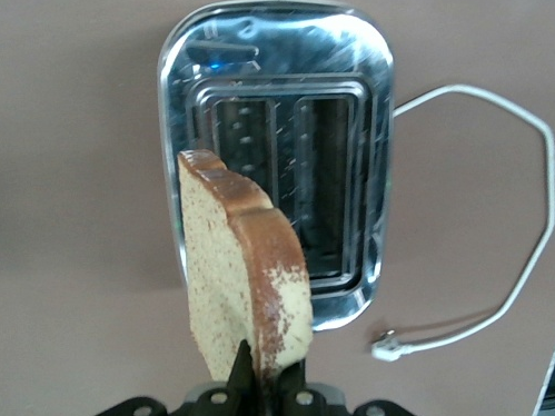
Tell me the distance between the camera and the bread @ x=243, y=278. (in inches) around 5.4 inches
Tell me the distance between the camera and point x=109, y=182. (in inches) around 18.1 inches
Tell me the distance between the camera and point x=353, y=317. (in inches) around 14.0 inches
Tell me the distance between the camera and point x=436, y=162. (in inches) around 19.9 inches
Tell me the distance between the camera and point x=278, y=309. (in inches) around 5.1 inches
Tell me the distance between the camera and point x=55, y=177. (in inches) around 17.7 inches
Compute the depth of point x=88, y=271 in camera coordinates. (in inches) around 19.5 inches
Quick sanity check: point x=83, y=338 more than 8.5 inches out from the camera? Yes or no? yes
